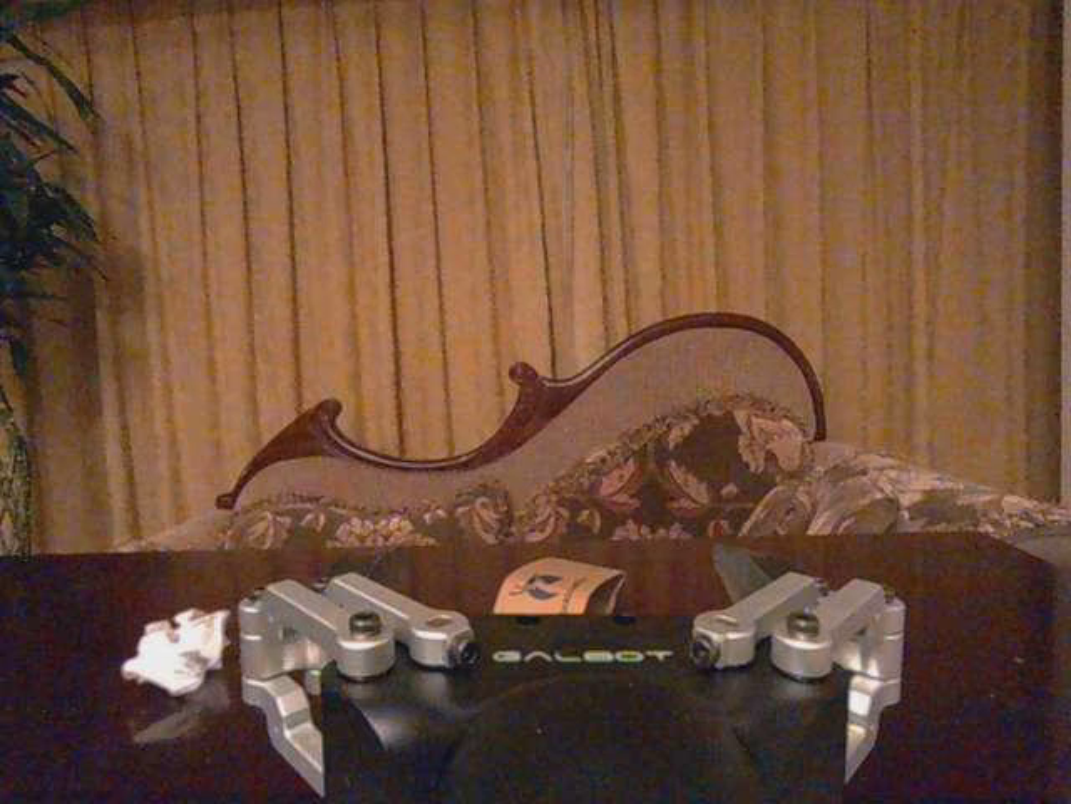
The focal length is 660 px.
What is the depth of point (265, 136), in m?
2.328
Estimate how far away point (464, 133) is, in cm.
228.8
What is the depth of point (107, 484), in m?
2.433
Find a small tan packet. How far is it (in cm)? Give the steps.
Pixel: (548, 585)
Edge pixels: (501, 586), (621, 586)
Size in the image = 621 - 501 = 120 px
Real size ≈ 8.0 cm
Distance from the camera = focal length · real size / size in the image = 660 · 8.0 / 120 = 44.0 cm
